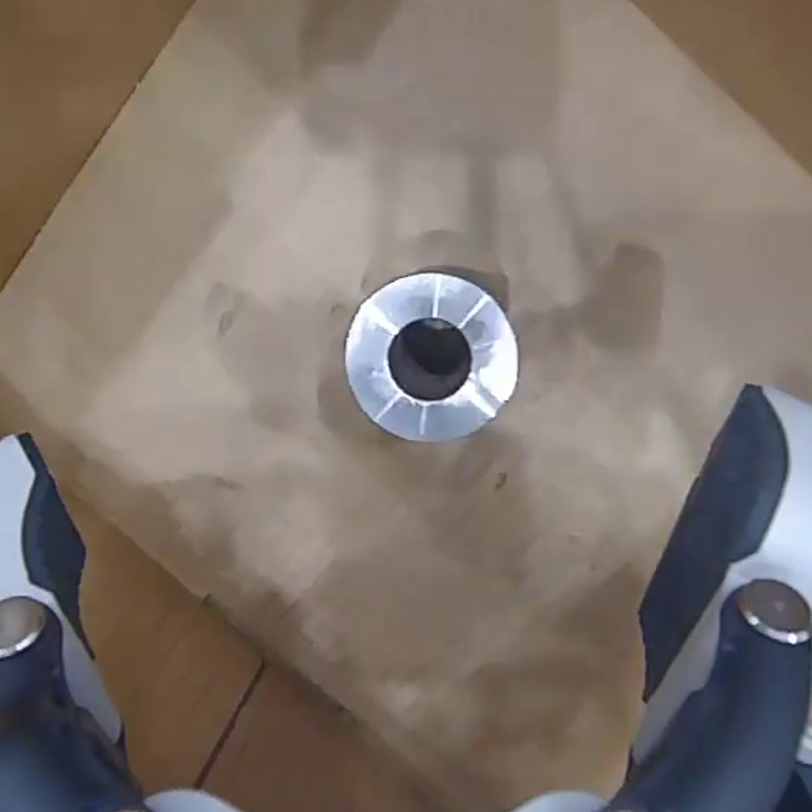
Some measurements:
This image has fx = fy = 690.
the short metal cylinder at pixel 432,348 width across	40 mm
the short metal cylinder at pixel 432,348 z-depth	164 mm
